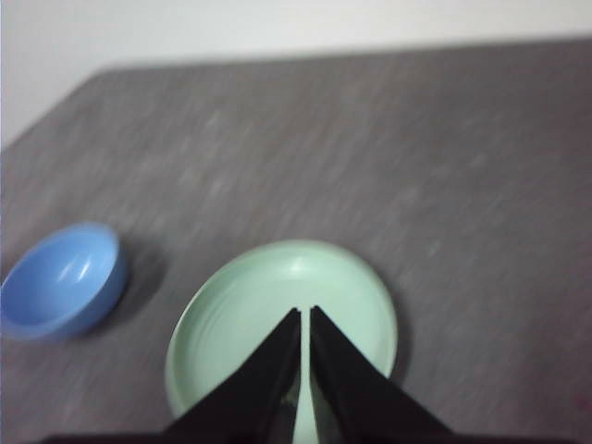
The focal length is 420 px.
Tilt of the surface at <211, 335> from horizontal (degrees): 9
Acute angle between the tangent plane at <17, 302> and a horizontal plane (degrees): 67
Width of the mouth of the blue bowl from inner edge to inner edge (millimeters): 122
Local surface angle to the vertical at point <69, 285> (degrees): 66
